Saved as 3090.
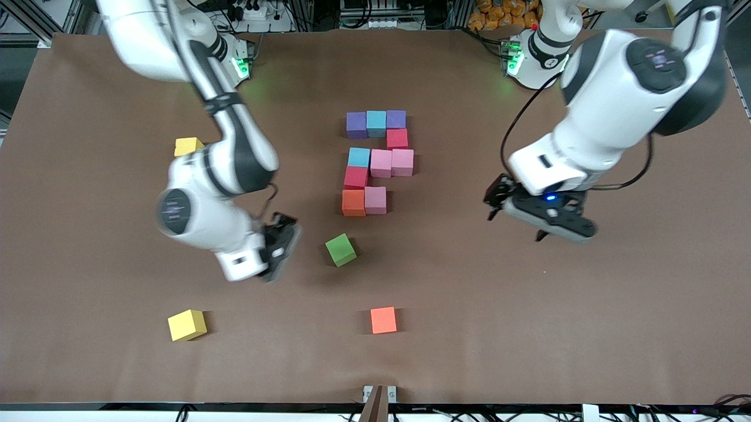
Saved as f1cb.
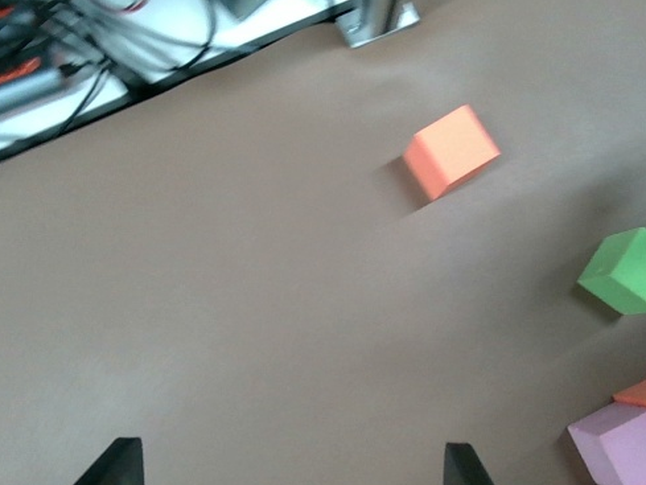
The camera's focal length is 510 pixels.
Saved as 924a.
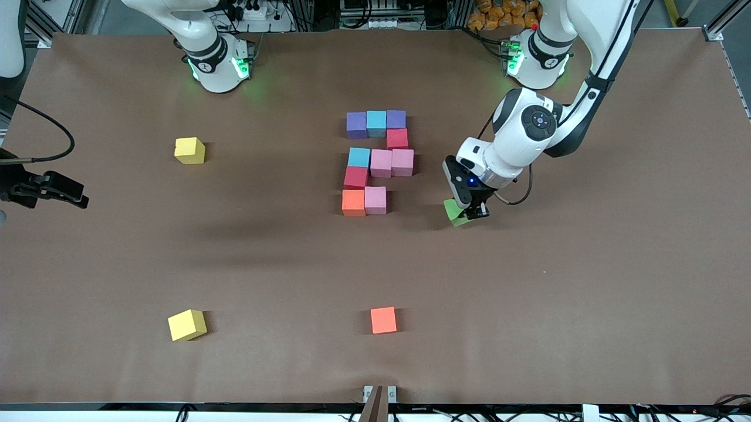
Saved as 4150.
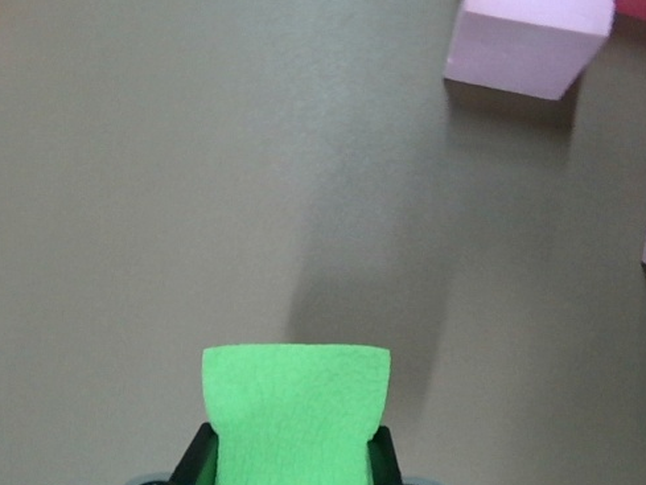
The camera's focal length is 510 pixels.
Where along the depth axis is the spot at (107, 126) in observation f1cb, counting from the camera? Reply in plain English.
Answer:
About 56.0 cm.
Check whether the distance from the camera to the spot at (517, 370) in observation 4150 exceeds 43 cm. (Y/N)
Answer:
N
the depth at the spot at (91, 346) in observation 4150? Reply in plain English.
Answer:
That's 27.3 cm.
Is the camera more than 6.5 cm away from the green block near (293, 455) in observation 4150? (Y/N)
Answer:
Y
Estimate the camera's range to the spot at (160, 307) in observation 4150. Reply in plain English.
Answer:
The depth is 27.5 cm.
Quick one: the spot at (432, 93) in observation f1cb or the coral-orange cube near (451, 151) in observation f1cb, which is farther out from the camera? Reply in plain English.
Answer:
The spot at (432, 93) in observation f1cb, by depth.
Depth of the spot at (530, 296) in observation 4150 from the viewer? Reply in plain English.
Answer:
Its depth is about 26.2 cm.
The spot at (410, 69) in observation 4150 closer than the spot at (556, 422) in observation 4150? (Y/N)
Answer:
N
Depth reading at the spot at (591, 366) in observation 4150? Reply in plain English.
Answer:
Roughly 25.4 cm.
